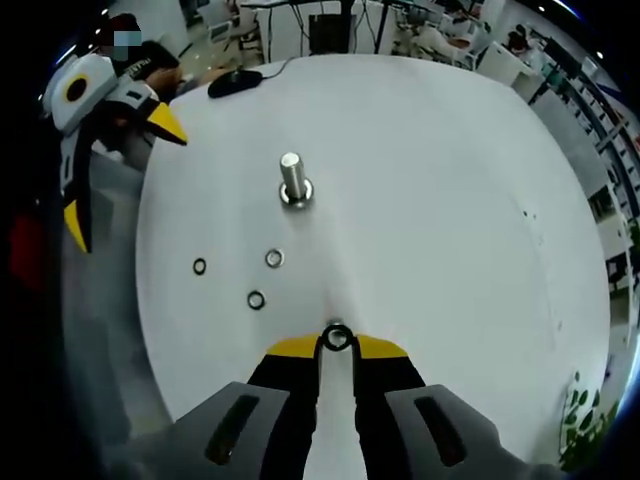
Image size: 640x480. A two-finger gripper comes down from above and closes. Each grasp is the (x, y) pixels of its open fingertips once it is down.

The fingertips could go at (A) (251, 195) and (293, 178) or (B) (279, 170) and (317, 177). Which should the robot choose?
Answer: B

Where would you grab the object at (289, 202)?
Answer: [[272, 186], [314, 169]]

